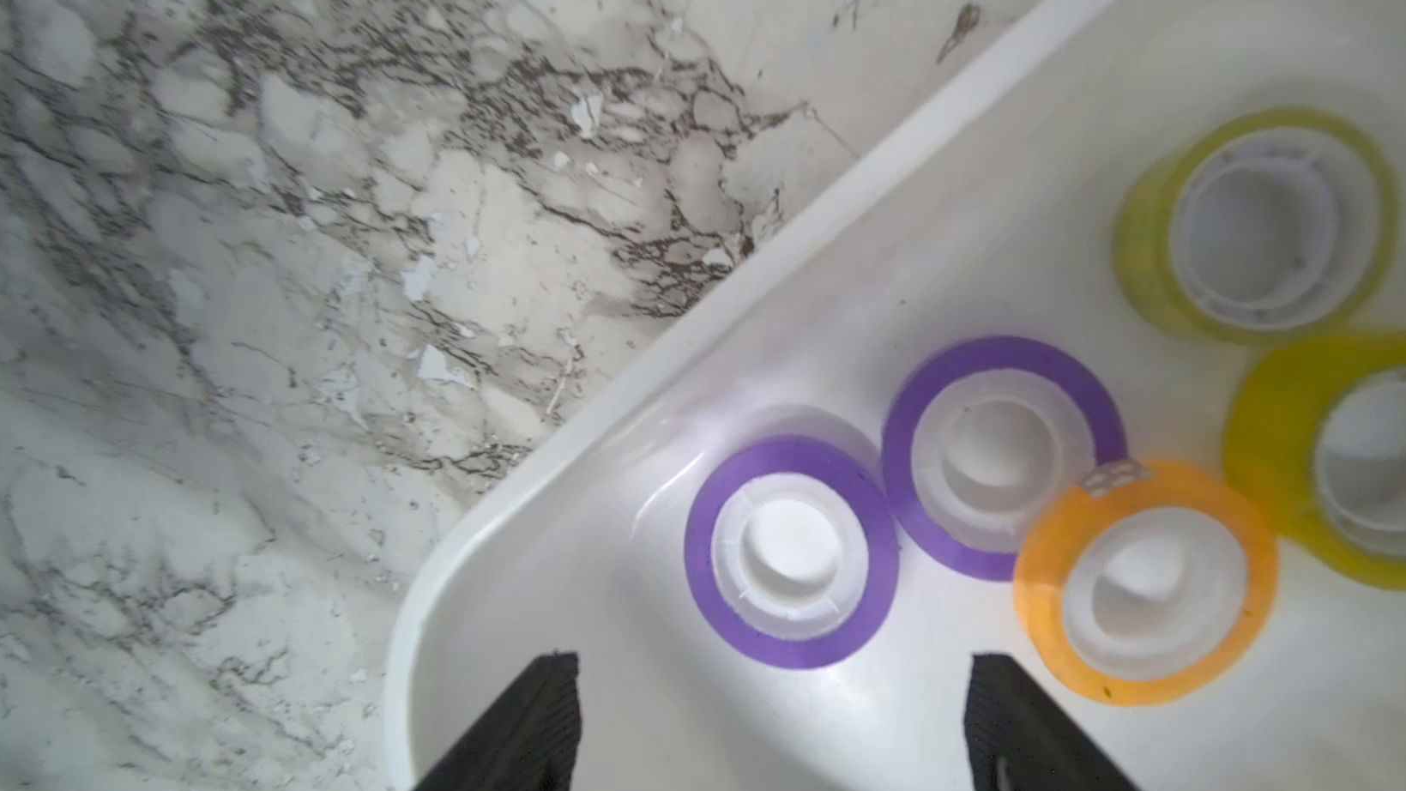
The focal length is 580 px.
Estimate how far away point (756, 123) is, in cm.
13.8
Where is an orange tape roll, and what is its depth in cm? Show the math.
Location: (1149, 558)
Opposite edges: (1077, 487), (1217, 675)
Span in pixels = sqrt((1217 - 1077)**2 + (675 - 487)**2) = 234 px
True span ~ 5.3 cm
Distance from the camera = focal length * true span / span in pixels = 580 * 5.3 / 234 = 13.1 cm
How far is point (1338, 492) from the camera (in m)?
0.121
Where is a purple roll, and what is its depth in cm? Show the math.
Location: (789, 454)
Opposite edges: (791, 435), (791, 668)
Span in pixels = 668 - 435 = 233 px
True span ~ 5.6 cm
Distance from the camera = focal length * true span / span in pixels = 580 * 5.6 / 233 = 13.9 cm
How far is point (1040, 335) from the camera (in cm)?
13.0
